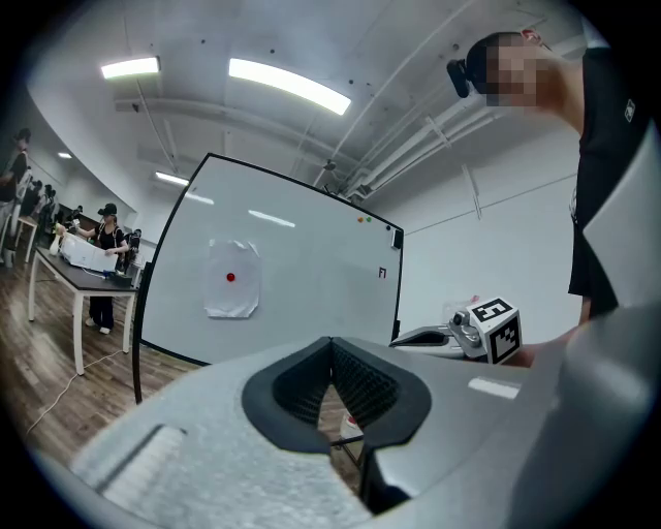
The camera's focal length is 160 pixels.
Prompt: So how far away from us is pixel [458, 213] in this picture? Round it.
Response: 128 cm

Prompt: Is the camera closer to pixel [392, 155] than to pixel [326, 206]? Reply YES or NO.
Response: NO

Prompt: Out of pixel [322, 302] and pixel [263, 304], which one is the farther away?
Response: pixel [322, 302]

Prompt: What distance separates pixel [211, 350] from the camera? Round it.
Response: 47 cm

